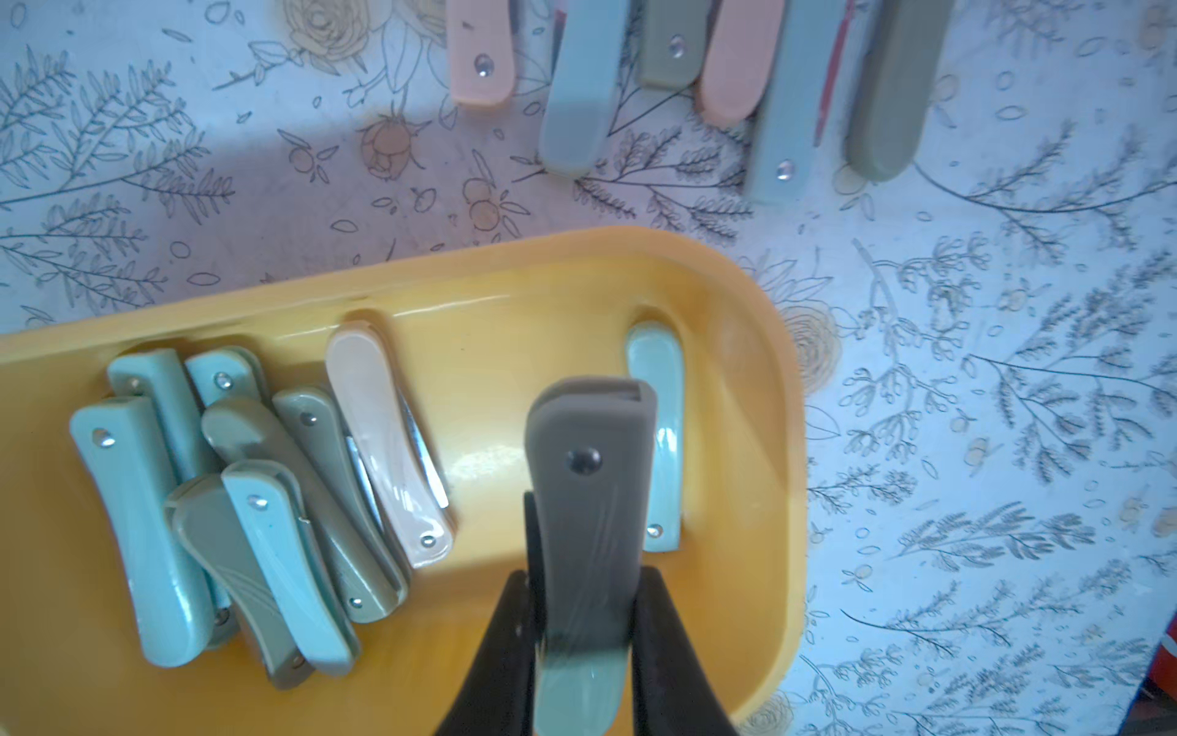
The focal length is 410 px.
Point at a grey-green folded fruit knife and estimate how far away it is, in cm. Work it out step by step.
Position in the image: (589, 509)
Opposite edges: (530, 554), (641, 558)
Size in the image = √((641 - 530)² + (558 - 554)²) = 111 px
Real size ≈ 2.2 cm
Distance from the camera = focal length · real size / size in the image = 410 · 2.2 / 111 = 8.1 cm
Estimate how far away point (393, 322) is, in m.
0.157
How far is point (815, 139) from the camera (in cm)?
14.5
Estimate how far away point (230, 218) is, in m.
0.145
